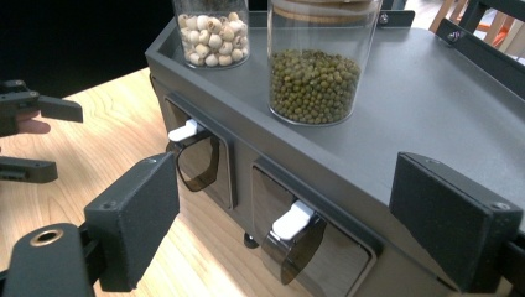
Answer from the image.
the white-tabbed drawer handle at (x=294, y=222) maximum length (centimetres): 2.4
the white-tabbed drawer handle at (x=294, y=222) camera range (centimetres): 13.9
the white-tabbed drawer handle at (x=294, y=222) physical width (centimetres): 1.1
